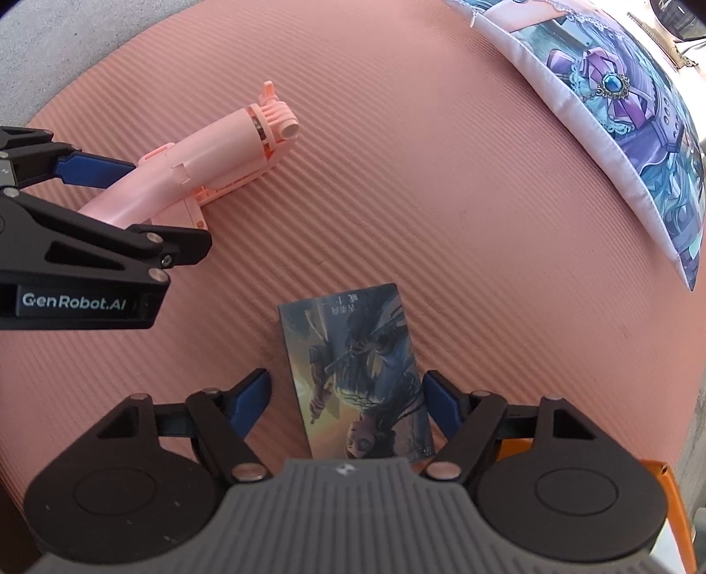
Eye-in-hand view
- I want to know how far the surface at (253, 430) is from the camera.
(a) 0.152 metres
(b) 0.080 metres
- (a)
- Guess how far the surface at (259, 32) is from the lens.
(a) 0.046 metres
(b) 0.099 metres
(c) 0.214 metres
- (c)
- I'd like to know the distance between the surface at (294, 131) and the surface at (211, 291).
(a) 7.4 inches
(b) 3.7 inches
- (b)
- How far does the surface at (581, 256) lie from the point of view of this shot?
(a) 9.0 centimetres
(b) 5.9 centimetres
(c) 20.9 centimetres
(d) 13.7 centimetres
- (c)
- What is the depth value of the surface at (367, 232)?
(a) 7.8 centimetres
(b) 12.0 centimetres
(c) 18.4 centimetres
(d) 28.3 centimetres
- (c)
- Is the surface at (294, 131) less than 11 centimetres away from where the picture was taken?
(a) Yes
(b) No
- (b)
